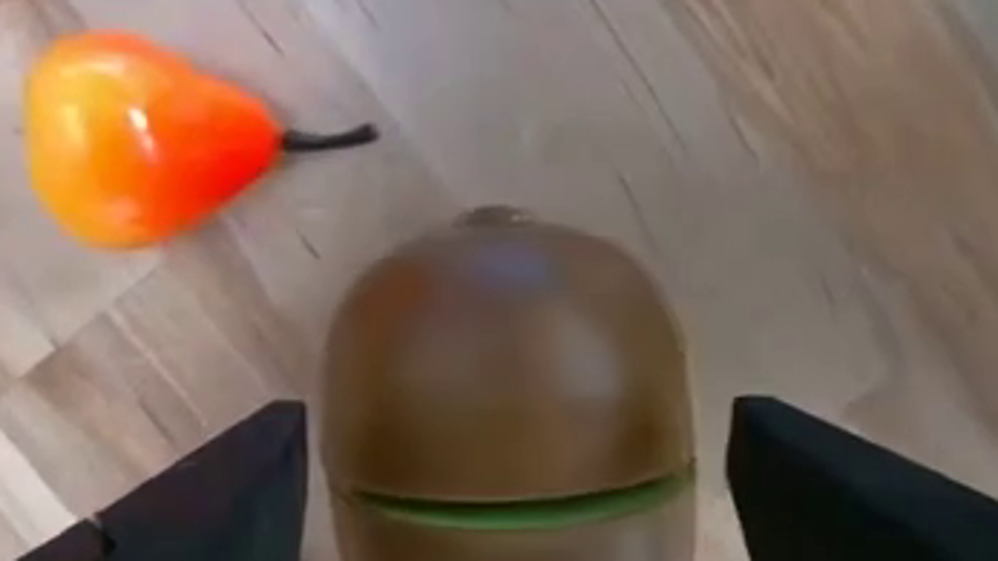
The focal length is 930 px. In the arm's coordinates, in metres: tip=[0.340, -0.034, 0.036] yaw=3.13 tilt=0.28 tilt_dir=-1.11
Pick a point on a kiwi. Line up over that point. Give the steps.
Kiwi: pixel (504, 444)
Going straight down, the gripper lands at: (537, 427)
Gap right in the picture: about -0.003 m
Gap up in the picture: about -0.002 m
Picture right, in the arm's axes = (cos(yaw), sin(yaw)) = (cos(3.13), sin(3.13)) = (-1.000, 0.012)
Picture up, in the arm's axes = (-sin(yaw), cos(yaw)) = (-0.012, -1.000)
Move = gap right * picture right + gap up * picture up = -0.003 * (-1.000, 0.012) + (-0.002) * (-0.012, -1.000) = (0.003, 0.002) m
New position = tip + move = (0.340, -0.034) + (0.003, 0.002) = (0.343, -0.032) m
Distance to move = sqrt(0.003^2 + 0.002^2) = 0.004 m
Lined up before moving (within 0.02 m)? 0.004 < 0.02, so yes
